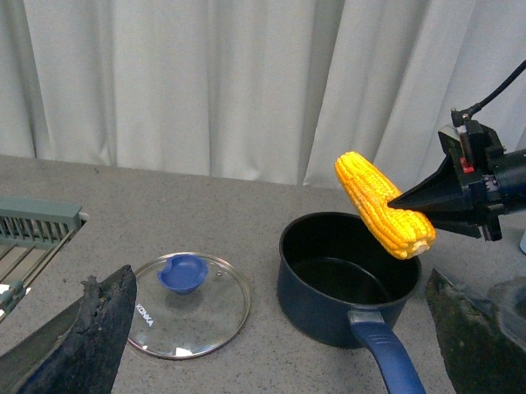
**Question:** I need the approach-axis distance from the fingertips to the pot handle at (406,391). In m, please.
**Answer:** 0.077 meters

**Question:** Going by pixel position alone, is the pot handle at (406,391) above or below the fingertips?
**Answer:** below

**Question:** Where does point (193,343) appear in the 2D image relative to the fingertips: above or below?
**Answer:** below

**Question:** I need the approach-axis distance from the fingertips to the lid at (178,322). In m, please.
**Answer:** 0.219 meters

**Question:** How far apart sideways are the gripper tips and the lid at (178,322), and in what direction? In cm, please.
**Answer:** 9.2 centimeters left

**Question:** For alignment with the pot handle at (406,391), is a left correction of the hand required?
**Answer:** nope

